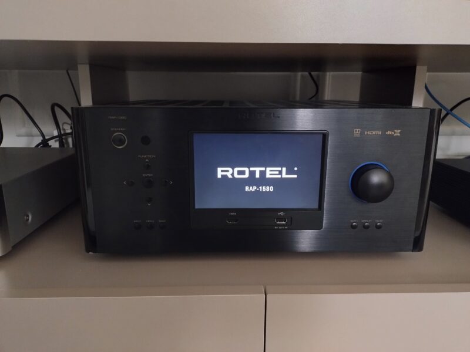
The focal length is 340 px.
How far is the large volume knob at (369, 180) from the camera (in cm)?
40.1
